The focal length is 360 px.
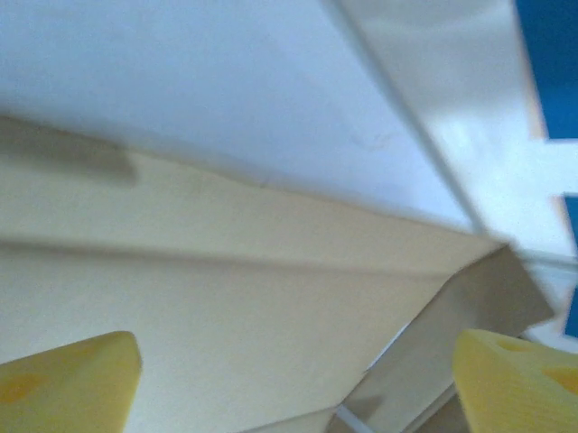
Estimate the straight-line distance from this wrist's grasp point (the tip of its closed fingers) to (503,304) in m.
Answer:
0.20

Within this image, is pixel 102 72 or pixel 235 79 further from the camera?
pixel 235 79

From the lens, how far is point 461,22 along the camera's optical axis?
311 mm

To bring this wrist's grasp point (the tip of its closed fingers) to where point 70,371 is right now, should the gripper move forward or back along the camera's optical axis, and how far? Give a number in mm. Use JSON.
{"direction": "back", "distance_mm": 23}

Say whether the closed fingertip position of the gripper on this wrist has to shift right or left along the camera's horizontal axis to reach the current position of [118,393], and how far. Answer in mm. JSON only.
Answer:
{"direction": "left", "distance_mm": 43}

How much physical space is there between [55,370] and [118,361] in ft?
0.05

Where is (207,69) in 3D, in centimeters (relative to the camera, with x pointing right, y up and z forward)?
(-5.8, 10.3, 24.9)

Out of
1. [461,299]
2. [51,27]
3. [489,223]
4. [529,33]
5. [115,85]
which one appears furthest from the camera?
[489,223]

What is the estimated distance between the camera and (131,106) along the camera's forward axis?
0.715 feet

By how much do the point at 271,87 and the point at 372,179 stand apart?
16.7 cm

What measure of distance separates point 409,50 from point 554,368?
363 millimetres

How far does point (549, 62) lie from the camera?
31.3cm

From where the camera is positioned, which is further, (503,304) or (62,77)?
(503,304)

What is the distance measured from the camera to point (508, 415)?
72mm

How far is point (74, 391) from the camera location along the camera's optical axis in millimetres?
69

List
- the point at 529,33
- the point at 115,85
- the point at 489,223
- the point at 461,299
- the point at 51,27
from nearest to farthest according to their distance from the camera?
the point at 51,27
the point at 115,85
the point at 461,299
the point at 529,33
the point at 489,223

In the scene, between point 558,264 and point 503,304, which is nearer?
point 503,304

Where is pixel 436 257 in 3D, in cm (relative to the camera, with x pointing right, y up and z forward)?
(9.3, -2.6, 22.4)

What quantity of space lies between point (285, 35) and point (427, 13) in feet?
0.44

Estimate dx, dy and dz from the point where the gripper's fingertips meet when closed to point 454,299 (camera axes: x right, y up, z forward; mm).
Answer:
(119, -26, 164)

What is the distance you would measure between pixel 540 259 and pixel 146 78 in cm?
77.0

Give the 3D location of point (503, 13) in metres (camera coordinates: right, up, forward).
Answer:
(0.176, 0.167, 0.289)

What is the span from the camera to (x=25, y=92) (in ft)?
0.60

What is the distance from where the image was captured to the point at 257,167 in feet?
0.95

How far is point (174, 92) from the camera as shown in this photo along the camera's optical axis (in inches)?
9.27

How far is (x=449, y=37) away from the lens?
1.085 feet

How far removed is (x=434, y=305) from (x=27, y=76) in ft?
0.98
